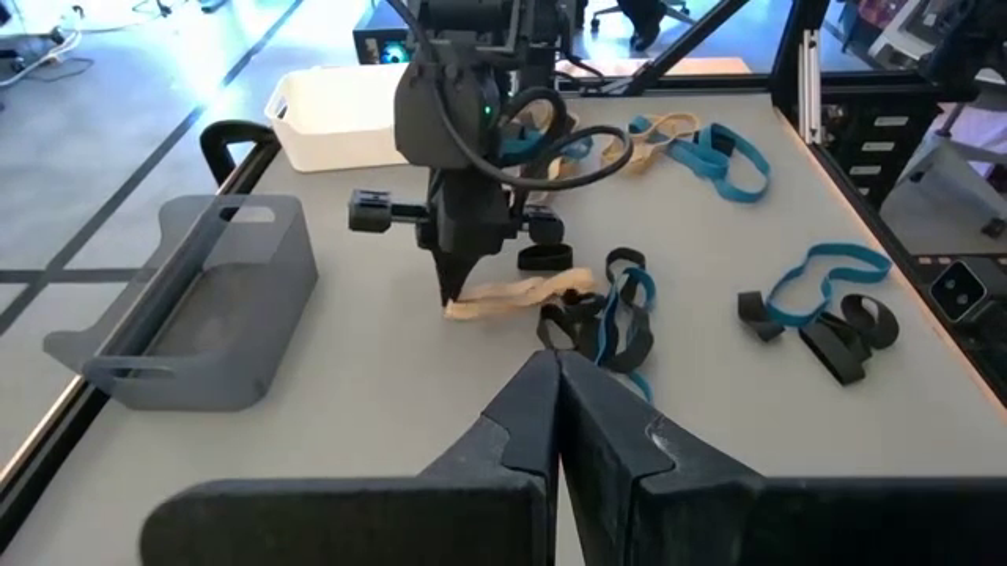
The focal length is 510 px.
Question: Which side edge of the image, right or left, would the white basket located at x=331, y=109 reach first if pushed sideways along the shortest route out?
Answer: Left

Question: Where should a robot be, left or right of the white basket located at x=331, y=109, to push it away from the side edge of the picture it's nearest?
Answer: Left

